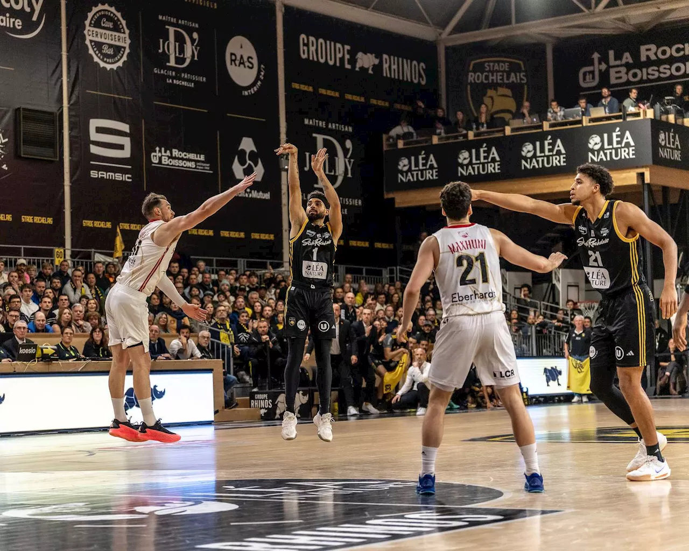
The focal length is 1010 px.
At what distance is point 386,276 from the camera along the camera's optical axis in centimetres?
2988

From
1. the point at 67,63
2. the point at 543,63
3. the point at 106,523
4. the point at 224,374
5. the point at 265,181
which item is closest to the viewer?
the point at 106,523

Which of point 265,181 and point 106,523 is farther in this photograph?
point 265,181

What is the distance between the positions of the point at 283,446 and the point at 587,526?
610 centimetres

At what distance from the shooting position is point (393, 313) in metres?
22.8

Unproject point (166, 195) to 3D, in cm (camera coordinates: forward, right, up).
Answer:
(2469, -435, 196)

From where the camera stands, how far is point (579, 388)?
22516 millimetres

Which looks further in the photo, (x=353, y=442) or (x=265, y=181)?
(x=265, y=181)

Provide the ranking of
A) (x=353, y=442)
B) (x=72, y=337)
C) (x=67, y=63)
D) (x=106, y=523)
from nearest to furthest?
(x=106, y=523), (x=353, y=442), (x=72, y=337), (x=67, y=63)

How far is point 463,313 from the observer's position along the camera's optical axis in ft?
20.1

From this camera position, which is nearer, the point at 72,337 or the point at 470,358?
the point at 470,358

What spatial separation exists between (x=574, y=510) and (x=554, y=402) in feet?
59.0

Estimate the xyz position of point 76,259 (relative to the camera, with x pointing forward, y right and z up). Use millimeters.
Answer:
(22781, -6026, 369)

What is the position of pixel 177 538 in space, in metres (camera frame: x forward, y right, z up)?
(4.70, -0.77, -1.22)

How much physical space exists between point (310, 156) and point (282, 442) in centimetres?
1763

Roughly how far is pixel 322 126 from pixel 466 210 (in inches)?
910

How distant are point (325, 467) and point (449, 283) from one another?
8.27 ft

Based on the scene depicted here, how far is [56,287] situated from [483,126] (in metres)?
14.0

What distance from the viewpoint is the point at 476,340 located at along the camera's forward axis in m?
6.09

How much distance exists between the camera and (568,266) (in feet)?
104

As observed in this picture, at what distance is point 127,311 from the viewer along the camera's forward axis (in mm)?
9414

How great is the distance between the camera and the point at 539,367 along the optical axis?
22.8 m

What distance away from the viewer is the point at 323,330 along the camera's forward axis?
9625 mm
